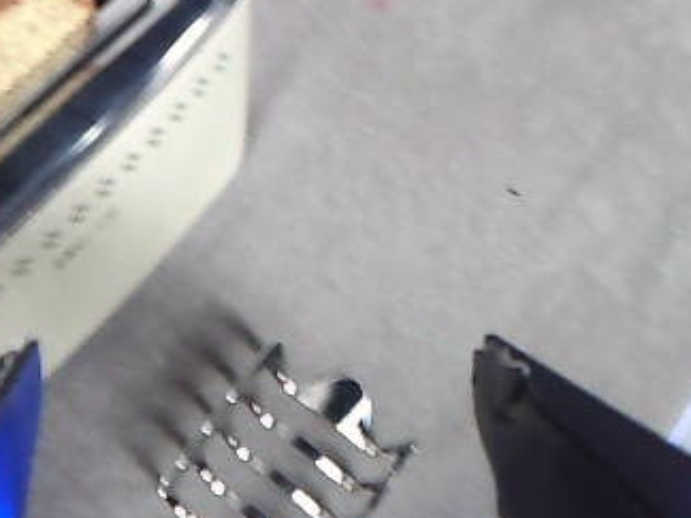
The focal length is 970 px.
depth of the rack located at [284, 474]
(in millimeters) 462 mm.
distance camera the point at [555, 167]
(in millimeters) 526 mm.
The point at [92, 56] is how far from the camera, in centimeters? 32.1 cm.
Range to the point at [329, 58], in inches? 21.1 in.
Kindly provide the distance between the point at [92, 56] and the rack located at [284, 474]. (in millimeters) 228 mm.
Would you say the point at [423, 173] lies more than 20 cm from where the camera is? Yes.
